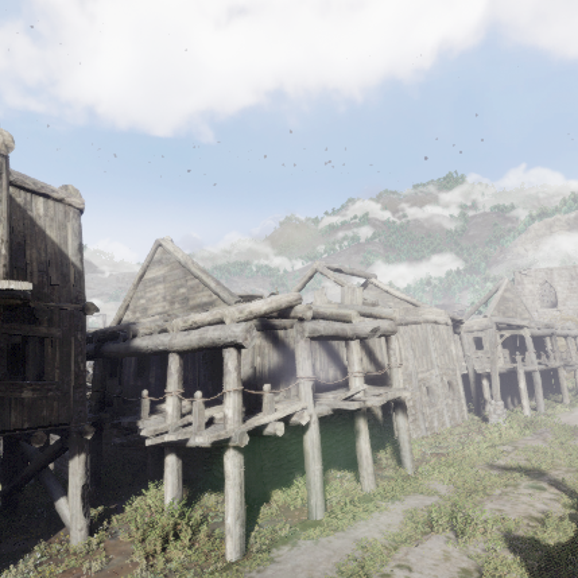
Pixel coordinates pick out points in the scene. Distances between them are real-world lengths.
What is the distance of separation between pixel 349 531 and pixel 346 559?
1.30m

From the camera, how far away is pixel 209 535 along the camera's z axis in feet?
33.1

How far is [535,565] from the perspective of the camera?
7.80 m

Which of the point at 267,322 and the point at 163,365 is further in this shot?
the point at 163,365

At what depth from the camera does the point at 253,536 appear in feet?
31.5

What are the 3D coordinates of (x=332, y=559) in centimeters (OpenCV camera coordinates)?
(85, 526, 824)

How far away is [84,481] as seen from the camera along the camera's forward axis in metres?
10.1

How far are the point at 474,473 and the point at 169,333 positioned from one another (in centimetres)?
1017

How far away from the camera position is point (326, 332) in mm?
12098

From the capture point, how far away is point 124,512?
11.4 m

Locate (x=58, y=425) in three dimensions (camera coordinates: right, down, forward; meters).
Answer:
(-5.22, 3.12, 9.99)

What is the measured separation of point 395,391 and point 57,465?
52.5ft

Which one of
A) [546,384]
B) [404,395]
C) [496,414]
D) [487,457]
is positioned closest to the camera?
[404,395]

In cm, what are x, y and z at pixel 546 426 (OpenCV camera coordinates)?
(1195, 642, 1941)

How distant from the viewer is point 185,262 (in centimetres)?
1556

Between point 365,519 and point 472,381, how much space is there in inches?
656

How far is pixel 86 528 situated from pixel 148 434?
7.90ft

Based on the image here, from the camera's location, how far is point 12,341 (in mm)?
12747

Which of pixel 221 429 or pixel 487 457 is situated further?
pixel 487 457

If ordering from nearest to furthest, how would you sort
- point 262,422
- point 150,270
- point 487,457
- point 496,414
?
point 262,422 → point 487,457 → point 150,270 → point 496,414

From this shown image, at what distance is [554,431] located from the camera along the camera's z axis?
59.6ft

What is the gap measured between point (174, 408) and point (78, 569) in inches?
147
